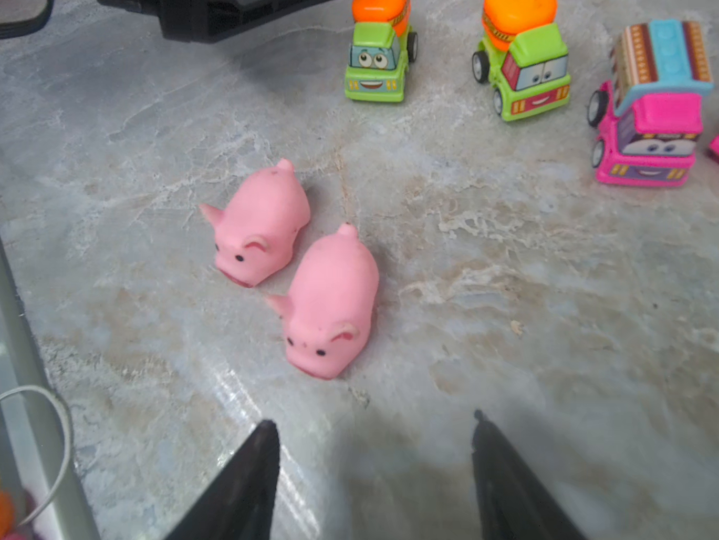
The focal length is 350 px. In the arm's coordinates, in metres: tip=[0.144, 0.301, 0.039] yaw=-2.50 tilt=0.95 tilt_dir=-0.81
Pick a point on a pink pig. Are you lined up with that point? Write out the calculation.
Pink pig: at (267, 211)
Going straight down, the gripper lands at: (386, 438)
Gap right in the picture ~ -0.041 m
Gap up in the picture ~ 0.073 m
Picture right, in the arm's axes = (cos(yaw), sin(yaw)) = (cos(-2.50), sin(-2.50)) = (-0.801, -0.598)
Picture up, in the arm's axes = (-sin(yaw), cos(yaw)) = (0.598, -0.801)
Move = gap right * picture right + gap up * picture up = -0.041 * (-0.801, -0.598) + 0.073 * (0.598, -0.801) = (0.076, -0.034) m
Goal = tip + move = (0.144, 0.301) + (0.076, -0.034) = (0.220, 0.267) m
Length of the move = sqrt(0.076**2 + (-0.034)**2) = 0.083 m
Lined up (within 0.02 m)? 0.083 >= 0.02, so no
